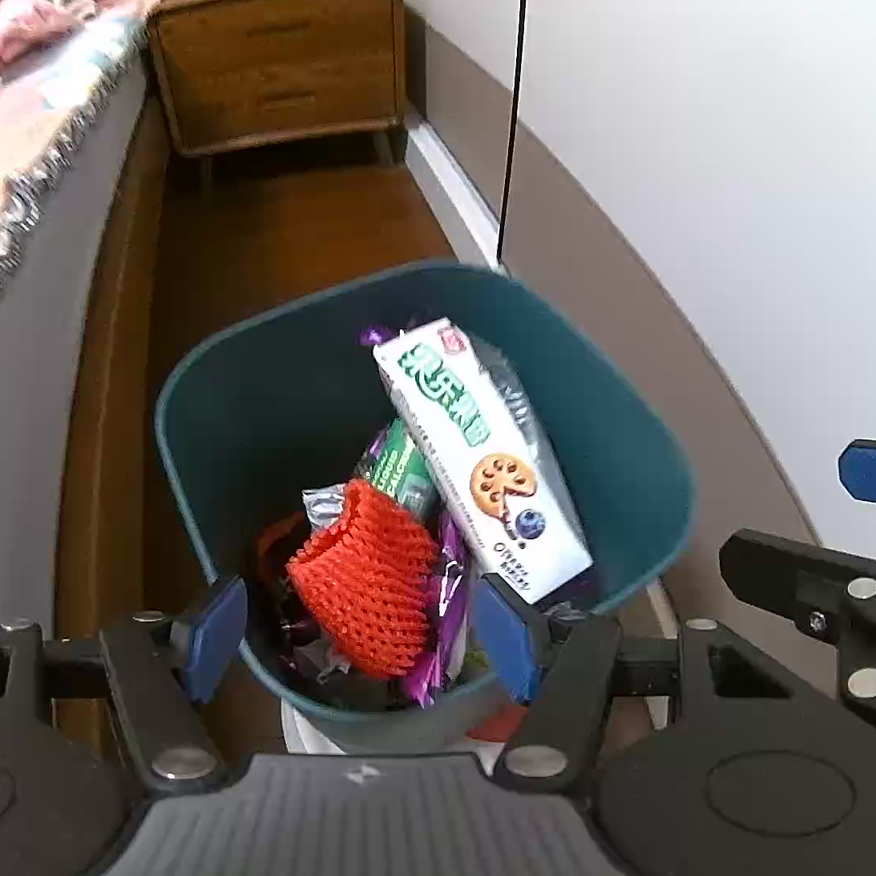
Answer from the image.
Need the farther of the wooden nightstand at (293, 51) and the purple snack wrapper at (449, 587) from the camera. the wooden nightstand
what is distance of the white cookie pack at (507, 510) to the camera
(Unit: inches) 12.5 inches
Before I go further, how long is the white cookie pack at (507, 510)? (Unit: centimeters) 16.7 centimeters
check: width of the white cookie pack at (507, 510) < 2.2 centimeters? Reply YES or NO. NO
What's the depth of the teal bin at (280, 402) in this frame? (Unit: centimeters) 37.1 centimeters
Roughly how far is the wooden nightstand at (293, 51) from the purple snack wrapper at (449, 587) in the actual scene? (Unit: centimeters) 108.9 centimeters
